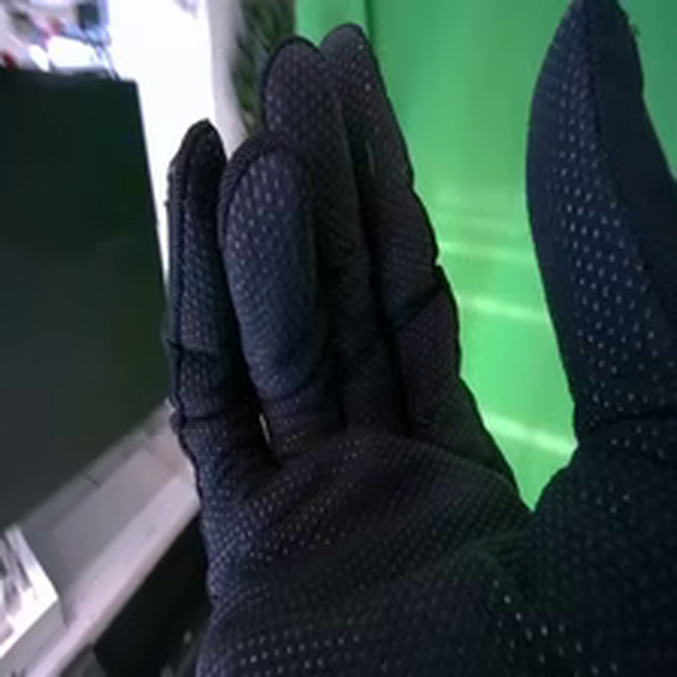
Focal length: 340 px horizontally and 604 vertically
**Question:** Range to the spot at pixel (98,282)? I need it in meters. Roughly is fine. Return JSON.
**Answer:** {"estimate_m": 0.59}

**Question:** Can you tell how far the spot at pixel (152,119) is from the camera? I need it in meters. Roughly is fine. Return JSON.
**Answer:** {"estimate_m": 3.19}

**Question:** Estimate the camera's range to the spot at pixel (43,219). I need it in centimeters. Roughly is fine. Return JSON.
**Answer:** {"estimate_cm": 52}

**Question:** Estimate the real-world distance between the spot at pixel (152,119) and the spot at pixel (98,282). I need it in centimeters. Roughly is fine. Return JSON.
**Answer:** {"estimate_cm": 314}

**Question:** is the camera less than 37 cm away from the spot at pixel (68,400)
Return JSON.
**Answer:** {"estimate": false}

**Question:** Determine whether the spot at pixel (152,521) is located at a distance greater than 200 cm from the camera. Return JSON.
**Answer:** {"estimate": true}

